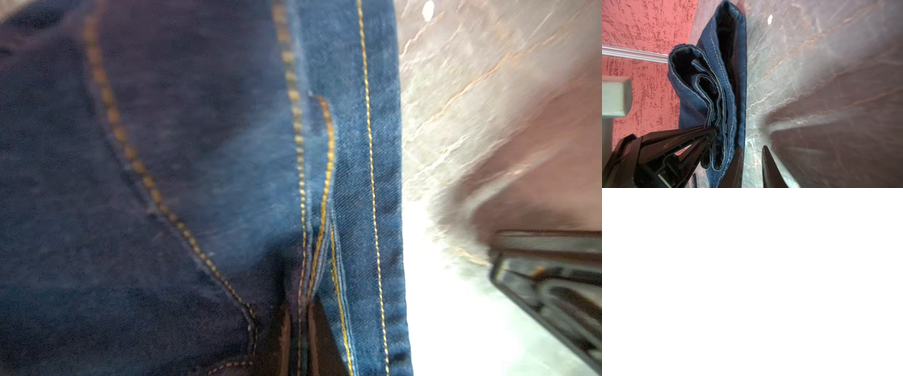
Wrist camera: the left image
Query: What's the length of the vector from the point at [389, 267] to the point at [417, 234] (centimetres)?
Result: about 2.4 cm
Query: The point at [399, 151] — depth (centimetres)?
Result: about 10.8 cm
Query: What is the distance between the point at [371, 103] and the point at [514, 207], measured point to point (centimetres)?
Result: about 9.1 cm
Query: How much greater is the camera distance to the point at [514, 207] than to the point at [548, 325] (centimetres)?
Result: about 3.5 cm
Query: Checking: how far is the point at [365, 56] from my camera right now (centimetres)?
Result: about 10.6 cm
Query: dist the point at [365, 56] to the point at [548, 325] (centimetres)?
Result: about 12.4 cm
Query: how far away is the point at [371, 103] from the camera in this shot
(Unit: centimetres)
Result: about 10.6 cm
